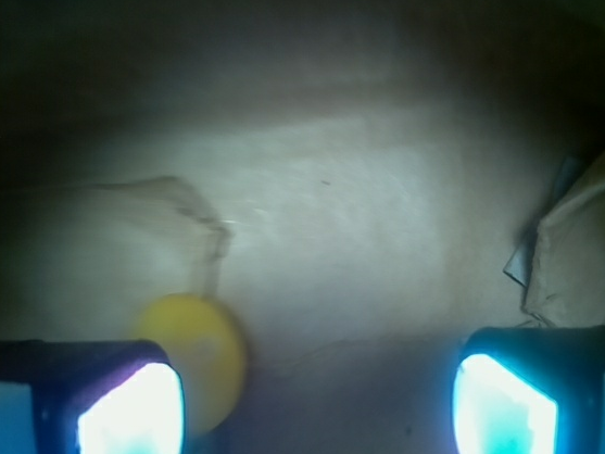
Q: Estimate the distance between the camera and point 201,297. I need it in inches. Round it. Spell it out.
A: four inches
Q: Say the depth of point 363,17. I need it in inches. Round it. Spell it out.
A: four inches
Q: Distance from camera to point 554,100: does it exceed 6.2 inches?
A: no
Q: Distance of point 211,257 from the lens in inches? Round it. Spell it out.
A: four inches
Q: Looking at this photo, what's the depth of point 438,210 in inches? Round it. Spell it out.
A: five inches
